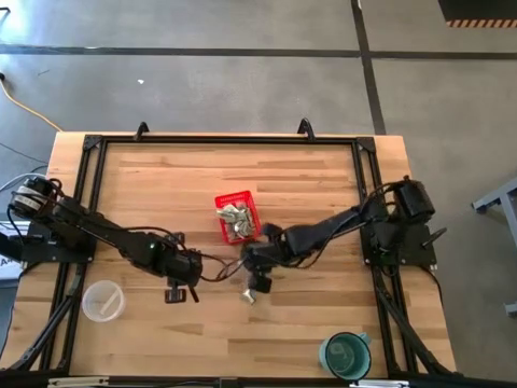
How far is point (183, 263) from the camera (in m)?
0.754
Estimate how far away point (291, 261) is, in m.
0.774
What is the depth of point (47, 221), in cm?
67.0
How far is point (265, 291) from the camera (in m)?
0.891
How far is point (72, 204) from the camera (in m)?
0.660
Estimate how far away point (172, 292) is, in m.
0.865
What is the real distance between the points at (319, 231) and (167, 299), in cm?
41.1
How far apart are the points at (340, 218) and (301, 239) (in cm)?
10.0
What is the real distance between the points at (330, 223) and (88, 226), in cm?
49.7
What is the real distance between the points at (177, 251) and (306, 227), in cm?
35.4
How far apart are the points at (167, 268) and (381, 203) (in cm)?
47.0
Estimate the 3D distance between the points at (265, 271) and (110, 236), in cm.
42.1
